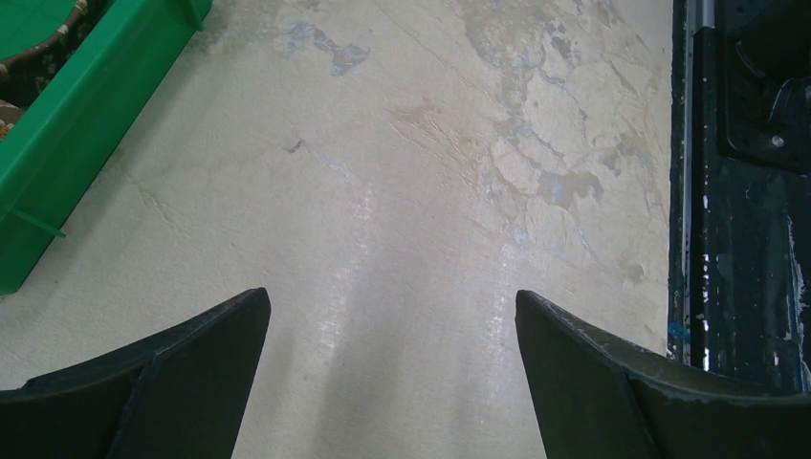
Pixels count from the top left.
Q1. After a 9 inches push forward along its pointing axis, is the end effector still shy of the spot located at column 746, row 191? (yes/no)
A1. No

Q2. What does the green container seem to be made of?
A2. It seems to be made of plastic.

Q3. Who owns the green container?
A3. Can't tell from the photo.

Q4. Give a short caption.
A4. Gripper above a worn, pale surface

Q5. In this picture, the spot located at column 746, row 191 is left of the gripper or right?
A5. right

